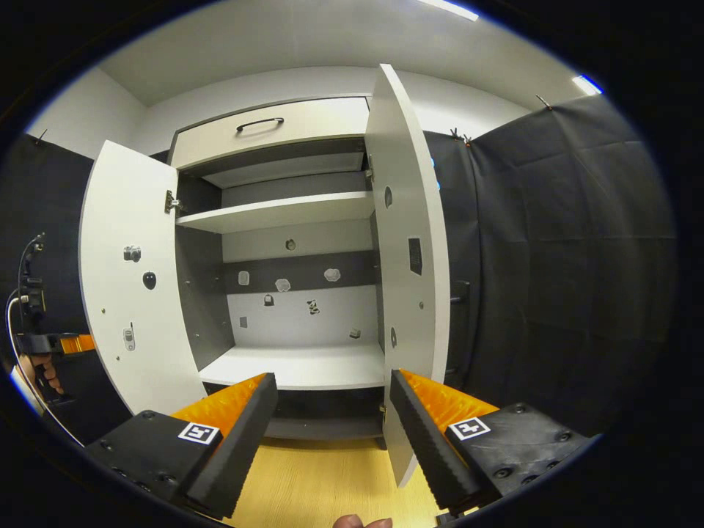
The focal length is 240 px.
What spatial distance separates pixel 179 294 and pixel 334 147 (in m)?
0.521

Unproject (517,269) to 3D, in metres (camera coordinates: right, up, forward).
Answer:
(0.715, -0.021, 0.829)

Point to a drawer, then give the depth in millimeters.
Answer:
(270, 128), 412 millimeters

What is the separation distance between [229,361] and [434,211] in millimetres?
646

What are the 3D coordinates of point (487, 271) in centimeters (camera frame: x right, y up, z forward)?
(64.9, -3.7, 99.0)

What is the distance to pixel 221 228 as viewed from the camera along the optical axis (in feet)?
1.898

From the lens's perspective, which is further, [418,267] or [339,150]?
[339,150]

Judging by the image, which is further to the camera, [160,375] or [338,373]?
[338,373]

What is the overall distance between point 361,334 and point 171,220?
67.9 centimetres

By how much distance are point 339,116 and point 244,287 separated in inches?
25.14

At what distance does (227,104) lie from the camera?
2.842ft

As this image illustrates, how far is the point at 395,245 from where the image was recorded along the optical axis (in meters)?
0.325

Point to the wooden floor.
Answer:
(314, 477)

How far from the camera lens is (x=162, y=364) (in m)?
0.288

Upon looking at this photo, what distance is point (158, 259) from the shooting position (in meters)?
0.336

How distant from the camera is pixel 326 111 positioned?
0.428 metres

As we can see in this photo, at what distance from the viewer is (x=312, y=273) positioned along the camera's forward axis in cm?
73.9

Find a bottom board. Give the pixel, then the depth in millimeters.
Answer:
(298, 367), 527 millimeters

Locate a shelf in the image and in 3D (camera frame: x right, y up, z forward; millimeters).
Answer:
(278,213), at (-161, 129, 489)

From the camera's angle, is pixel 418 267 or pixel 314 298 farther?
pixel 314 298

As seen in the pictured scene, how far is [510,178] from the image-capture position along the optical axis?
2.651ft

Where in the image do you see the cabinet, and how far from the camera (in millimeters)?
(298,314), 736 millimeters
